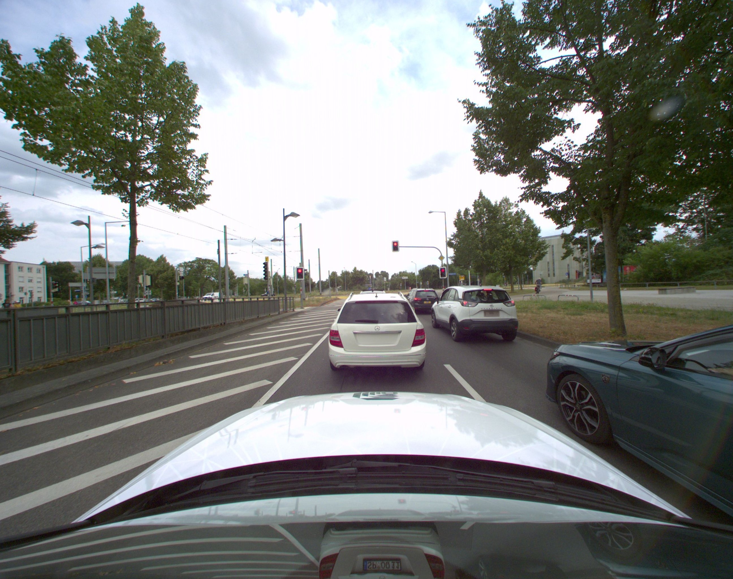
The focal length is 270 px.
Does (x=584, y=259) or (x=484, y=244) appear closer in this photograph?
(x=484, y=244)

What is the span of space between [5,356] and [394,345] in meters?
5.69

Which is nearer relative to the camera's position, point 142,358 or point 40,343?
point 40,343

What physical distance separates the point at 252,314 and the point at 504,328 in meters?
9.91

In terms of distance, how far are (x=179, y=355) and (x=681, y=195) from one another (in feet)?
42.1

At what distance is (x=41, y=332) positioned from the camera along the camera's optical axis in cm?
440

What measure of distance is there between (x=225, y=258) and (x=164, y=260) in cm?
5559

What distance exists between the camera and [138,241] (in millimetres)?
6714

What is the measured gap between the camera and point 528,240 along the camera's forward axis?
118 feet

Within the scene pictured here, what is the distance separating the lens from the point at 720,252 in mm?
34436

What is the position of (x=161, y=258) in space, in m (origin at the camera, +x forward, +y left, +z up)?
(70.19, 53.88, 7.38)

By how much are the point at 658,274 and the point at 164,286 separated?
9675cm

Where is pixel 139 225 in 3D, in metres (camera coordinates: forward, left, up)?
(6.93, 5.88, 1.55)

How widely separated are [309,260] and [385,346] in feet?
216

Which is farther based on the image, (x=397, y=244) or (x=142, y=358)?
(x=397, y=244)

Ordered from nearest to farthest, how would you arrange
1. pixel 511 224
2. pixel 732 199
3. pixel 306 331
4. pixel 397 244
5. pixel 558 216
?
pixel 732 199 → pixel 558 216 → pixel 306 331 → pixel 397 244 → pixel 511 224

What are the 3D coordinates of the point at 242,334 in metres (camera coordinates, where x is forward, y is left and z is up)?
(9.49, 4.48, -1.59)

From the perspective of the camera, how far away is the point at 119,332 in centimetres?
573

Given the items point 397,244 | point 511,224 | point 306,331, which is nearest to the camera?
point 306,331

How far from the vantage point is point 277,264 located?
21.2 m

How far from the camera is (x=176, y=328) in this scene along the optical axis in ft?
24.4

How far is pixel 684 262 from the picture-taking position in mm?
34203

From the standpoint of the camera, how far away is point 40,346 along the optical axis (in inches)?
172
